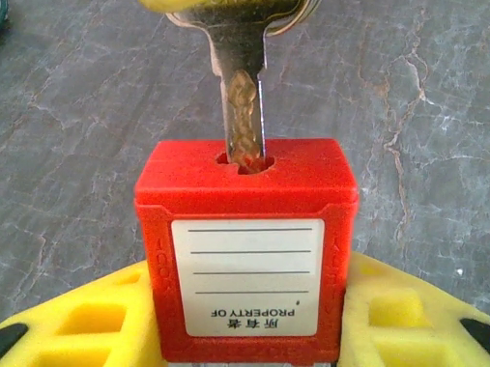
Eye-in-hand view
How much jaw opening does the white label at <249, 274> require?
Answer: 2.6 centimeters.
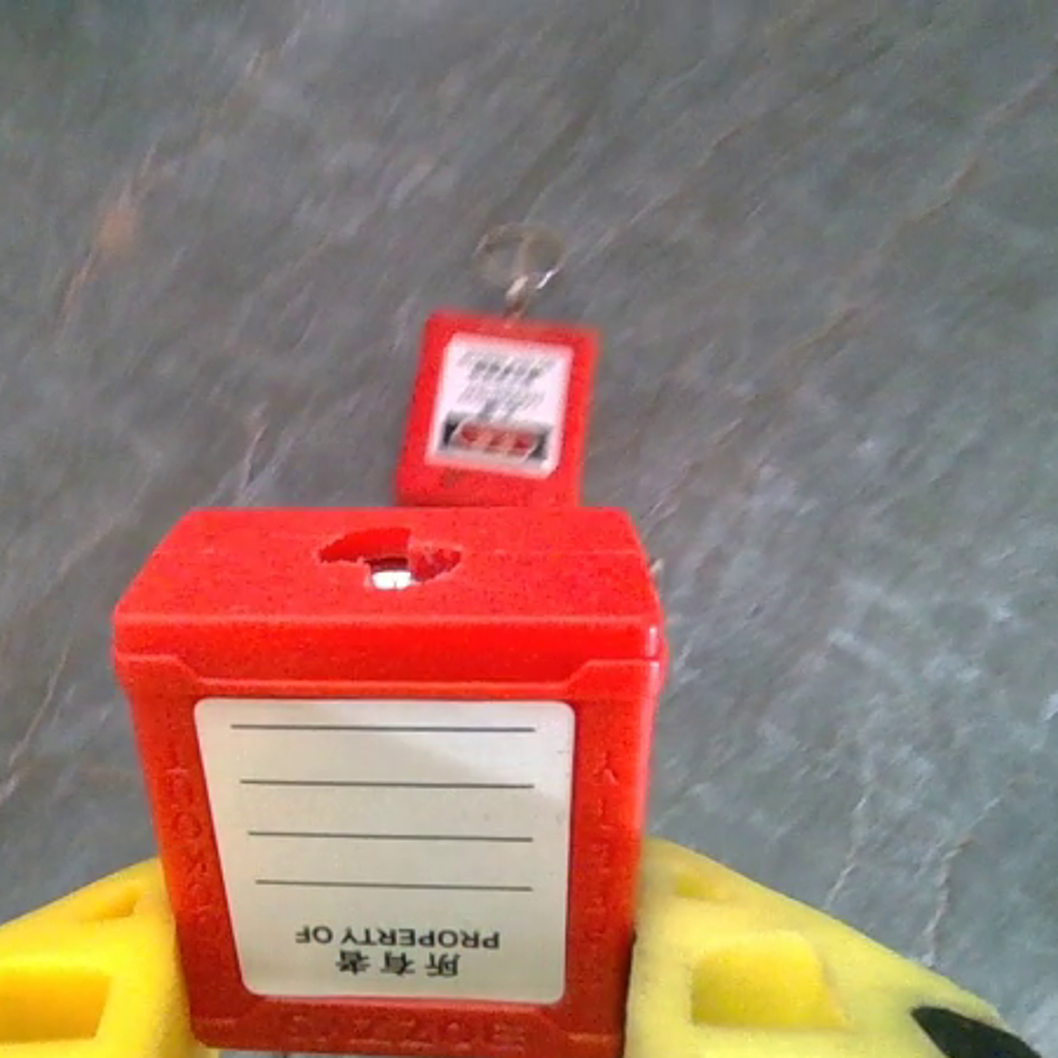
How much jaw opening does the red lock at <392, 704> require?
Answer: 3.6 centimeters.
